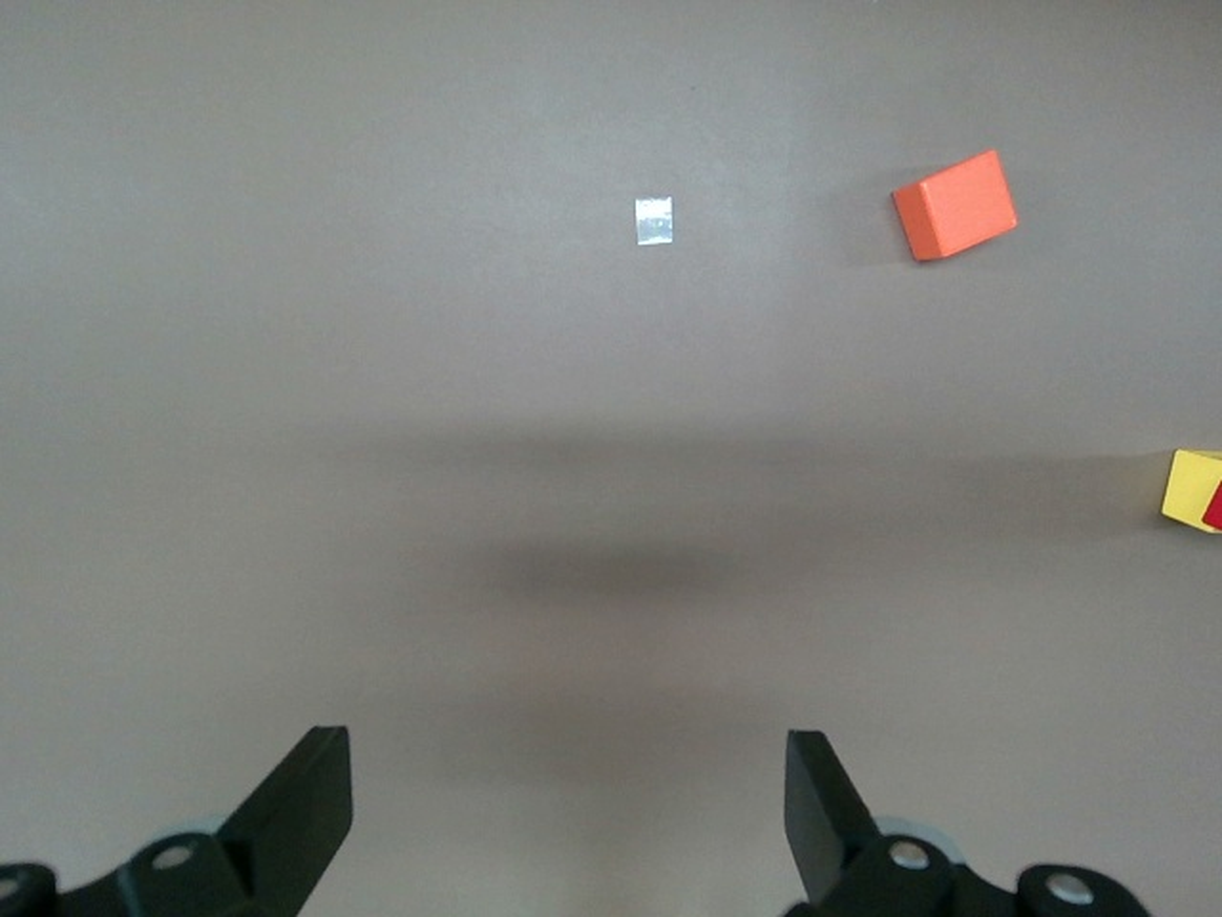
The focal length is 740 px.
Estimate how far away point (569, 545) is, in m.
0.555
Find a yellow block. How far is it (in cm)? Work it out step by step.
Pixel: (1194, 478)
Endpoints: (1192, 451), (1192, 526)
Apparent size = 526 - 451 = 75 px
Physical size ≈ 5.3 cm
Distance from the camera = focal length * physical size / apparent size = 740 * 5.3 / 75 = 52.3 cm
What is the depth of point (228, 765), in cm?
60.2
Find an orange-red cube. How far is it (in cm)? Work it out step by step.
Pixel: (957, 209)
Endpoints: (941, 170), (973, 245)
Apparent size = sqrt((973 - 941)^2 + (245 - 170)^2) = 82 px
Physical size ≈ 5.1 cm
Distance from the camera = focal length * physical size / apparent size = 740 * 5.1 / 82 = 46.0 cm
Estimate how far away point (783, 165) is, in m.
0.492
